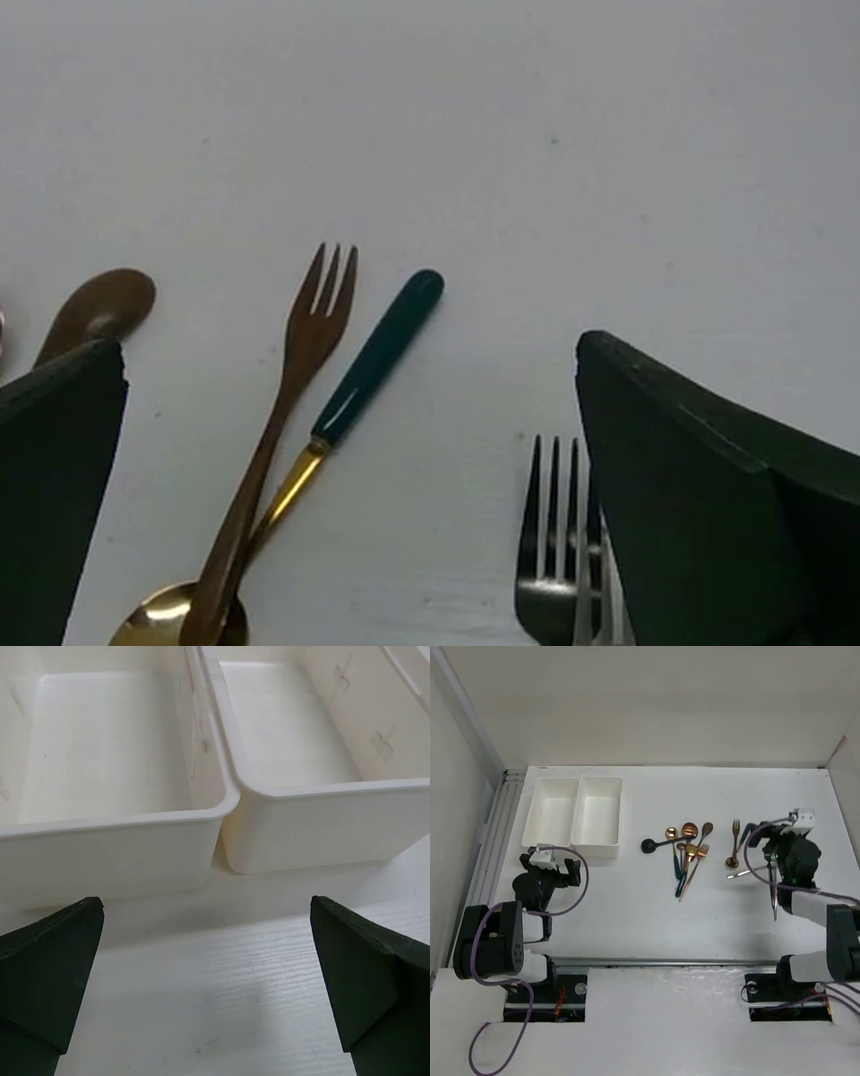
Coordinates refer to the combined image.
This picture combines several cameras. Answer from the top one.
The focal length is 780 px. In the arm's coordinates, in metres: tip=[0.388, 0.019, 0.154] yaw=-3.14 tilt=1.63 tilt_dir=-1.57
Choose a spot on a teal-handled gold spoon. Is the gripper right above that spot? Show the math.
Teal-handled gold spoon: pixel (374, 353)
Spot straight below the gripper: (415, 594)
Gap right in the picture ≈ -0.011 m
Gap up in the picture ≈ 0.084 m
Picture right, in the arm's axes = (cos(yaw), sin(yaw)) = (cos(-3.14), sin(-3.14)) = (-1.000, -0.002)
Picture up, in the arm's axes = (-sin(yaw), cos(yaw)) = (0.002, -1.000)
Move = gap right × picture right + gap up × picture up = -0.011 × (-1.000, -0.002) + 0.084 × (0.002, -1.000) = (0.011, -0.084) m
Goal = tip + move = (0.388, 0.019) + (0.011, -0.084) = (0.399, -0.065) m
Length of the move = √(0.011² + (-0.084)²) = 0.085 m
Lined up (within 0.02 m)? 0.085 ≥ 0.02, so no
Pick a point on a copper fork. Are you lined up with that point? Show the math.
Copper fork: pixel (277, 435)
Spot straight below the gripper: (415, 594)
Gap right in the picture ≈ -0.047 m
Gap up in the picture ≈ 0.056 m
Picture right, in the arm's axes = (cos(yaw), sin(yaw)) = (cos(-3.14), sin(-3.14)) = (-1.000, -0.002)
Picture up, in the arm's axes = (-sin(yaw), cos(yaw)) = (0.002, -1.000)
Move = gap right × picture right + gap up × picture up = -0.047 × (-1.000, -0.002) + 0.056 × (0.002, -1.000) = (0.047, -0.056) m
Goal = tip + move = (0.388, 0.019) + (0.047, -0.056) = (0.435, -0.037) m
Length of the move = √(0.047² + (-0.056)²) = 0.073 m
Lined up (within 0.02 m)? 0.073 ≥ 0.02, so no
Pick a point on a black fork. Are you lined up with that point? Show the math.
Black fork: pixel (550, 565)
Spot straight below the gripper: (415, 594)
Gap right in the picture ≈ 0.042 m
Gap up in the picture ≈ 0.005 m
Picture right, in the arm's axes = (cos(yaw), sin(yaw)) = (cos(-3.14), sin(-3.14)) = (-1.000, -0.002)
Picture up, in the arm's axes = (-sin(yaw), cos(yaw)) = (0.002, -1.000)
Move = gap right × picture right + gap up × picture up = 0.042 × (-1.000, -0.002) + 0.005 × (0.002, -1.000) = (-0.042, -0.005) m
Goal = tip + move = (0.388, 0.019) + (-0.042, -0.005) = (0.346, 0.014) m
Length of the move = √((-0.042)² + (-0.005)²) = 0.042 m
Lined up (within 0.02 m)? 0.042 ≥ 0.02, so no
